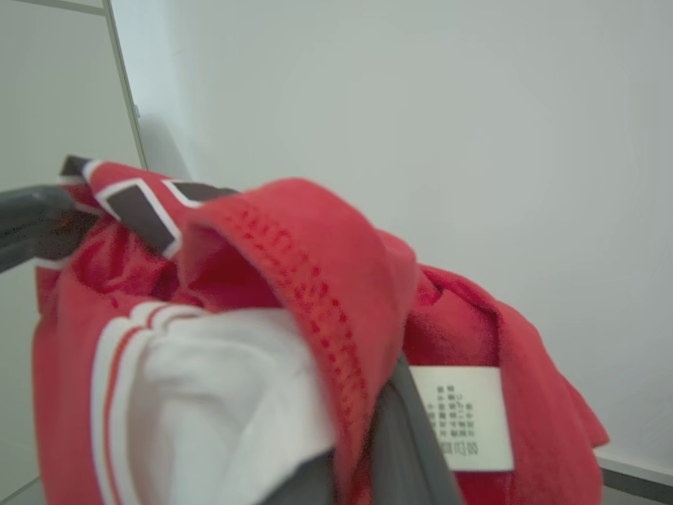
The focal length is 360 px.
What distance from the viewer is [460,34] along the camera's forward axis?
518mm

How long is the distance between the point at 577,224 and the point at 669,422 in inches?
13.86

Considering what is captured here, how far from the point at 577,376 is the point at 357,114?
0.587 metres

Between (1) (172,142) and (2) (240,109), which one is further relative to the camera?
(1) (172,142)

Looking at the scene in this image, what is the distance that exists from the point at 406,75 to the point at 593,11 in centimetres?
25.5

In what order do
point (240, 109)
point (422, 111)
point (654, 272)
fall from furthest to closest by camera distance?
point (240, 109)
point (422, 111)
point (654, 272)

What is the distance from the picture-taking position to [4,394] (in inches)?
23.58

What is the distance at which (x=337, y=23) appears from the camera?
0.618 meters

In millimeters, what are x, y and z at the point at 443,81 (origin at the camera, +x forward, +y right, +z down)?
(550, 162, -259)

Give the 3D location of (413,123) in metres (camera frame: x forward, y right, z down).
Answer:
(0.596, 0.126, -0.211)

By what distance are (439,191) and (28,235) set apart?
55.9 centimetres

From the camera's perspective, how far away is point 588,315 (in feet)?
1.708

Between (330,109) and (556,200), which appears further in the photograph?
(330,109)

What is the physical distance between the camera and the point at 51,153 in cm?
65.9

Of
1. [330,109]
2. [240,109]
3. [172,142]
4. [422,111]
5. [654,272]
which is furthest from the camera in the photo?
[172,142]

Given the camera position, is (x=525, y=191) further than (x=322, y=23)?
No

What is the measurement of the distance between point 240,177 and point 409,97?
0.451 m

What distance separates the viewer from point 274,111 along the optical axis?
75.6cm

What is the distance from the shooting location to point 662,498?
19.69 inches

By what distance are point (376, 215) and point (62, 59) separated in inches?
24.54

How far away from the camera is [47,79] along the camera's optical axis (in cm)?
64.9

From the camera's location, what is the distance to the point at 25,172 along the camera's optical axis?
627 mm

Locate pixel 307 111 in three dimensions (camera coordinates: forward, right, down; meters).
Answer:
(0.708, -0.054, -0.268)
